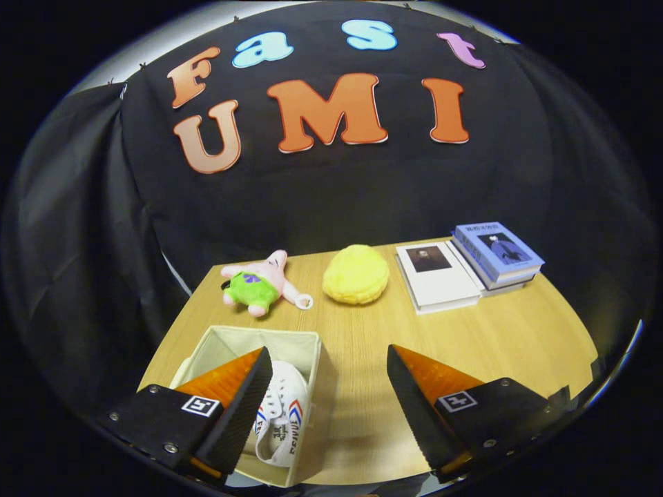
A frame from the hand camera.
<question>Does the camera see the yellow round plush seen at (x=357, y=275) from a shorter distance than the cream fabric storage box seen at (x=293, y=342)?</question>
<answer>No.</answer>
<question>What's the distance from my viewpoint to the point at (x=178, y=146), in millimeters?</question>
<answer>638</answer>
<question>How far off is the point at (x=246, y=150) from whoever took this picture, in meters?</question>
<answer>0.668</answer>
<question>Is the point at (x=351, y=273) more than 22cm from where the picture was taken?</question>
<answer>Yes.</answer>
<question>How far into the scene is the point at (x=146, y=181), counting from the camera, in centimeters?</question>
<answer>70.1</answer>
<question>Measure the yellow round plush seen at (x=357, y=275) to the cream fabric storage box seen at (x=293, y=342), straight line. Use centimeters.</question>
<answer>24.2</answer>
